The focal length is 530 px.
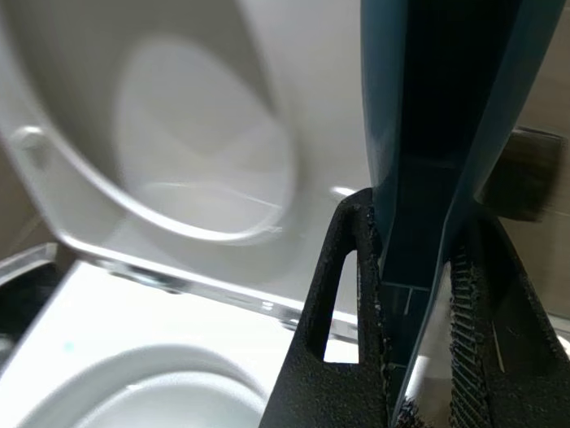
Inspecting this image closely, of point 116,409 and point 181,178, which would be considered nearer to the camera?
point 181,178

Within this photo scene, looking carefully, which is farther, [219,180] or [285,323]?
[285,323]

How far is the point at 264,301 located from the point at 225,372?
103 mm

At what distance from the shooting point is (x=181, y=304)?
56.4 centimetres

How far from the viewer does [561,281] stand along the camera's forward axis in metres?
0.78

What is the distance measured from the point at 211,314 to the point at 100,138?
20.1 cm

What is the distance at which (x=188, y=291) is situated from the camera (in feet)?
1.85

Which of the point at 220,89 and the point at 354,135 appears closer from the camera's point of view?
the point at 354,135

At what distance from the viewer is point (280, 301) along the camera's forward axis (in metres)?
0.49

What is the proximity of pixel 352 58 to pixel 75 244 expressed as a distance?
1.368 ft

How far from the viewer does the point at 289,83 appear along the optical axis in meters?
0.30

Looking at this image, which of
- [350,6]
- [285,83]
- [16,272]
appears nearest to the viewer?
[350,6]

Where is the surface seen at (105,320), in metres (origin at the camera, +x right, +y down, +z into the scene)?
(-0.185, 0.112, 0.575)

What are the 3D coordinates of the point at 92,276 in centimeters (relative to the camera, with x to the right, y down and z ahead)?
(-21.1, 7.1, 61.6)

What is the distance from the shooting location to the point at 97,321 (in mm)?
578

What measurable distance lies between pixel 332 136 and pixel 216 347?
0.29 metres

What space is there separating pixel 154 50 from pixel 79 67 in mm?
76

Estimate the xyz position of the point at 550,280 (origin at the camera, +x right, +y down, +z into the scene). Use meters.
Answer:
(0.436, 0.108, 0.795)

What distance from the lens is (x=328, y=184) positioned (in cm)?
34.8

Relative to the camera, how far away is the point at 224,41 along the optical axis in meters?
0.34

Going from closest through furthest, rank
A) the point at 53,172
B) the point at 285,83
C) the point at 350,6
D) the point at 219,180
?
the point at 350,6 → the point at 285,83 → the point at 219,180 → the point at 53,172

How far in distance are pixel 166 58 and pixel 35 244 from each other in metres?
0.66

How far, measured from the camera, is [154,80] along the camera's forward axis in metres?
0.40
